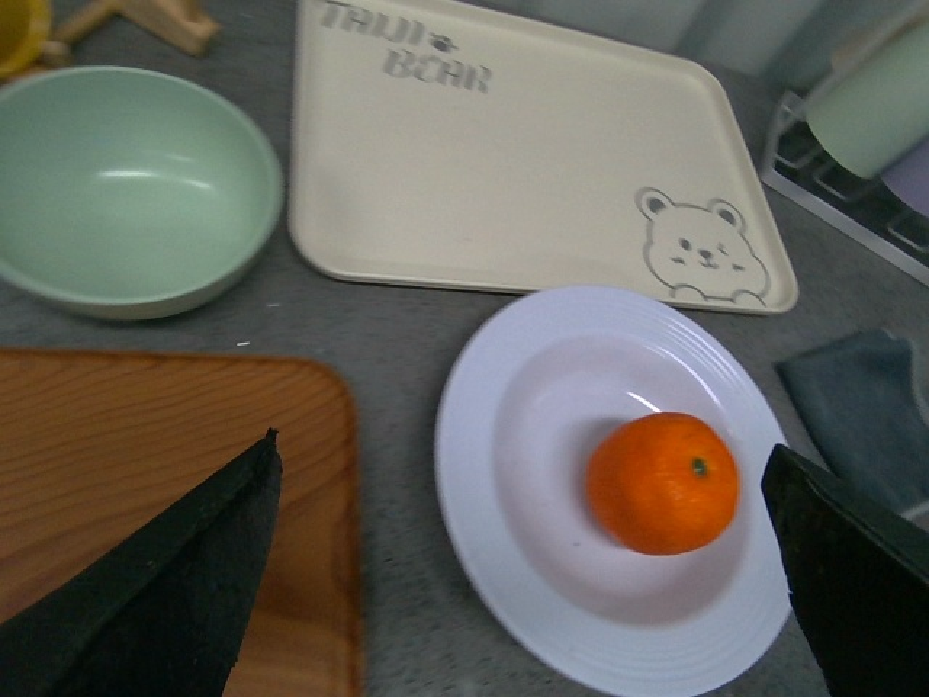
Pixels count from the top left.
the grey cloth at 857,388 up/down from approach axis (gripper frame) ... 16.2 centimetres down
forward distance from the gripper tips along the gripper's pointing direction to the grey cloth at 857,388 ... 27.2 centimetres
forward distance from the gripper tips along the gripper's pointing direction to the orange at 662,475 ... 12.3 centimetres
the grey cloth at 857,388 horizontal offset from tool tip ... 27.7 centimetres to the right
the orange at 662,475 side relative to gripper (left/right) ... right
